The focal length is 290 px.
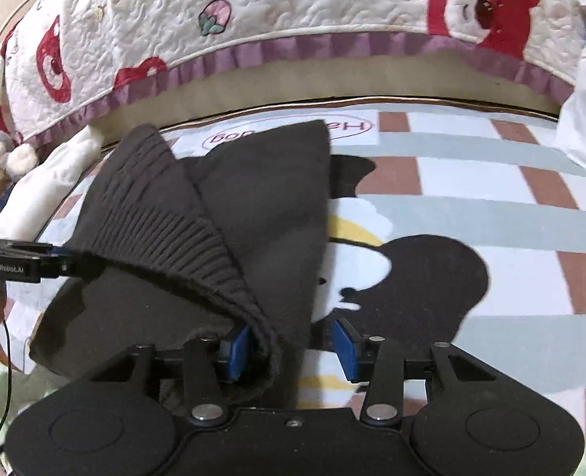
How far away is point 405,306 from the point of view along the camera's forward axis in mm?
190

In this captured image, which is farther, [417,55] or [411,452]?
[417,55]

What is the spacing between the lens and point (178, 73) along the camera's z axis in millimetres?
466

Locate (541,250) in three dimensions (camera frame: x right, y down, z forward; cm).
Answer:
(22.0, 0.7, 19.1)

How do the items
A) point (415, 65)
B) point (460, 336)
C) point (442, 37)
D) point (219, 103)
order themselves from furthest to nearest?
1. point (219, 103)
2. point (415, 65)
3. point (442, 37)
4. point (460, 336)

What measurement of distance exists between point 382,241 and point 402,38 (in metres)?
0.336

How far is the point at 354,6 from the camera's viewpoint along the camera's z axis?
330mm

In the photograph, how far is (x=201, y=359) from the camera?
0.079 m

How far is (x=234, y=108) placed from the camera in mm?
519

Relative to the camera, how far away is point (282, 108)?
47.8 cm

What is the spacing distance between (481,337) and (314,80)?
17.69 inches

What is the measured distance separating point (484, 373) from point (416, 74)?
46.7 cm

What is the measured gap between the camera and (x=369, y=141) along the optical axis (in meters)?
0.346

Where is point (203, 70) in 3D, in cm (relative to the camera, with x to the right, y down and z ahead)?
(-16.2, -30.7, 45.6)

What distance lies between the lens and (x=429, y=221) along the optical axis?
239 millimetres

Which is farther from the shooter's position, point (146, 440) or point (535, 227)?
point (535, 227)

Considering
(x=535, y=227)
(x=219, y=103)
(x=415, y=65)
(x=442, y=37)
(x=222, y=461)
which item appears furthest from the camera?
(x=219, y=103)

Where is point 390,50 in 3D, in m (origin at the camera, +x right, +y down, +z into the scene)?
(0.149, -0.290, 0.368)

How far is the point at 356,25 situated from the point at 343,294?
0.395 meters

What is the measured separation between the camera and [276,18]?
0.368 m

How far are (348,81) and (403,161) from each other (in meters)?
0.220

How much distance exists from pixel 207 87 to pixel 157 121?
0.157 metres
